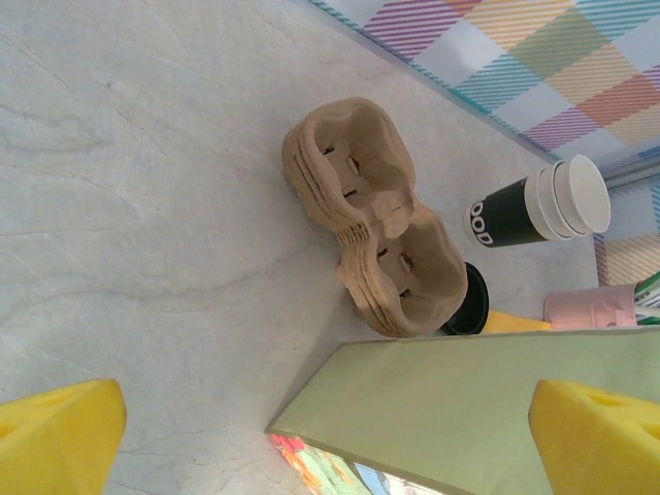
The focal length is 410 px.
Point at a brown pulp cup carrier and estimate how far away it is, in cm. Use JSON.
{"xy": [347, 160], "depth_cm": 38.9}
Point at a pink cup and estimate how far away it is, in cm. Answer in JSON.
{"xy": [603, 306], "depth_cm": 52.8}
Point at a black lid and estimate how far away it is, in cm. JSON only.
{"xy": [468, 320], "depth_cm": 47.0}
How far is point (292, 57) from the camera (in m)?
0.433
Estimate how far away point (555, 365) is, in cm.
21.5
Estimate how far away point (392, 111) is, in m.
0.503
